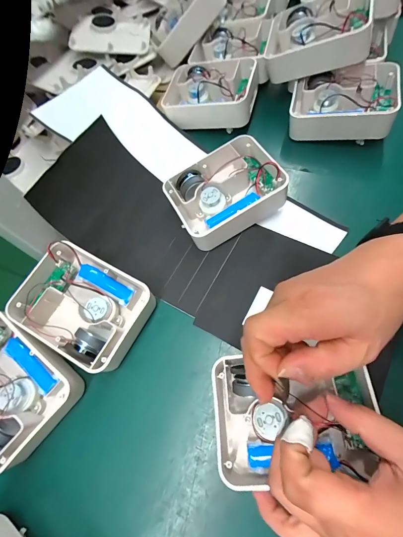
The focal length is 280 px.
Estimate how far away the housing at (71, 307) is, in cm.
30.8
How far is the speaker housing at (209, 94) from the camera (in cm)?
42.1
